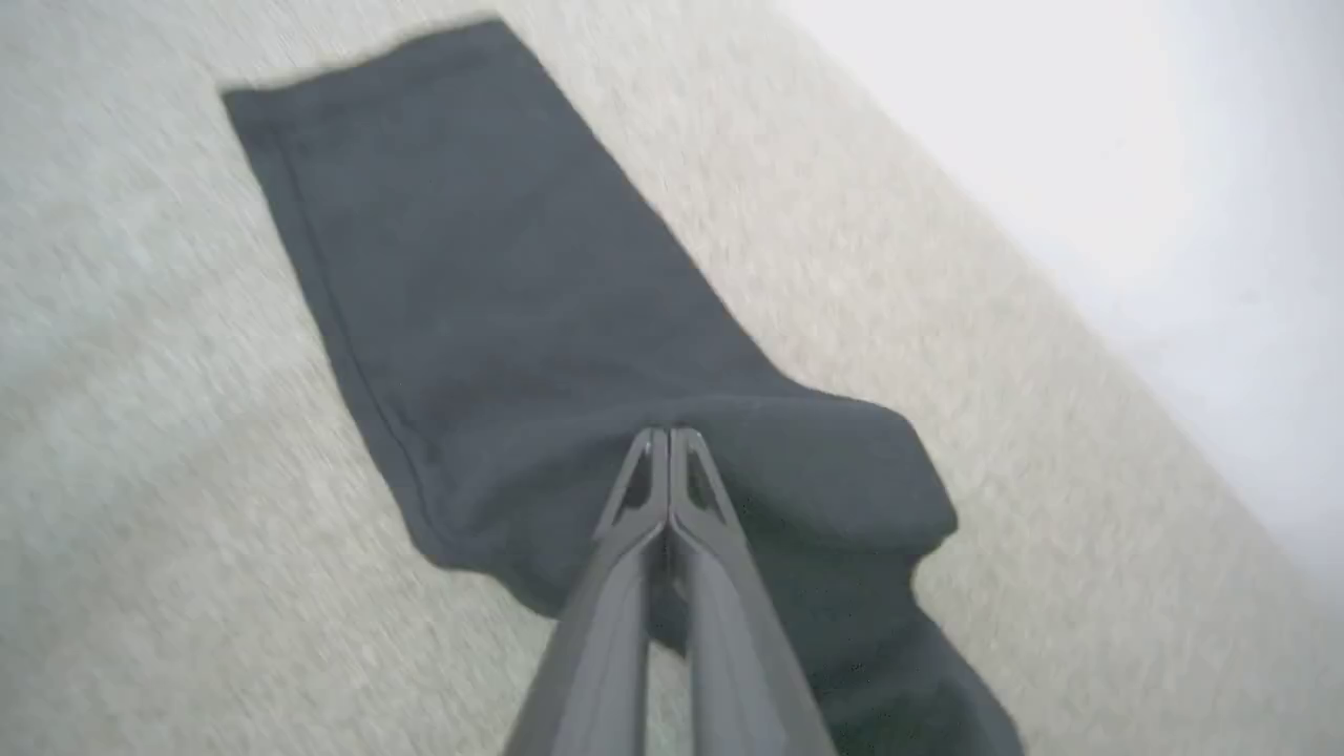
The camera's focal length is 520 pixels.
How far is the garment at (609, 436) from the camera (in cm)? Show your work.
Real size ≈ 9.9 cm
Edges: (477, 570), (729, 315)
Size in the image = √((729 - 477)² + (570 - 315)²) = 359 px
Distance from the camera = focal length · real size / size in the image = 520 · 9.9 / 359 = 14.3 cm
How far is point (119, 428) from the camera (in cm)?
12.8
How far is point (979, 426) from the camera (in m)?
0.17
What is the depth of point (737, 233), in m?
0.18
